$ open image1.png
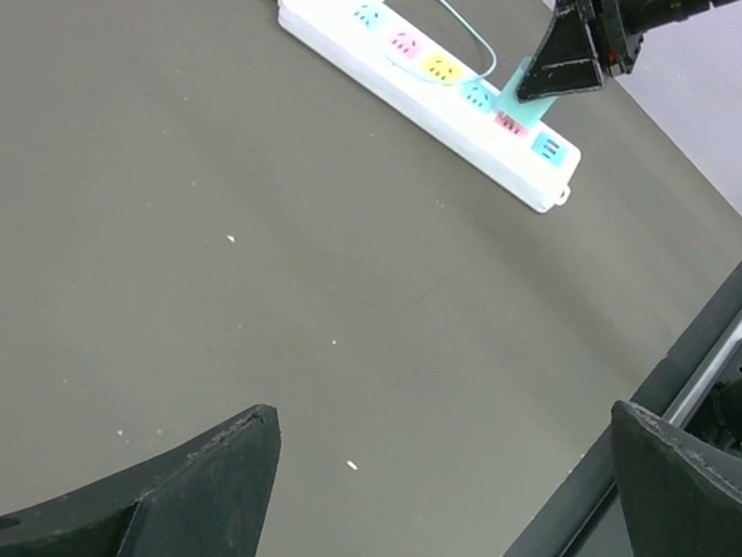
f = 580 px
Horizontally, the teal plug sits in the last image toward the right.
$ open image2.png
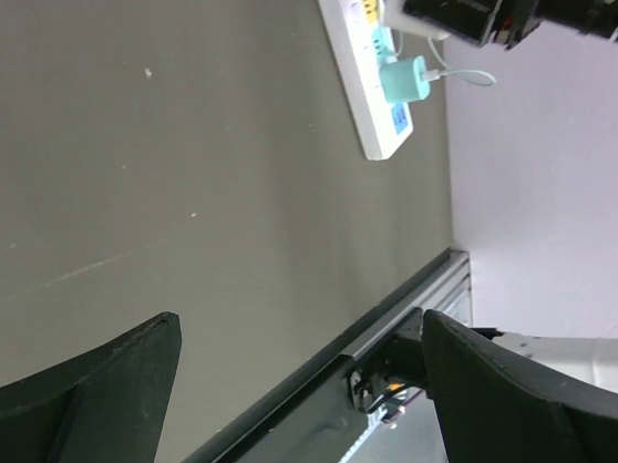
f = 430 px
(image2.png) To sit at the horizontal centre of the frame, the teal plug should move left.
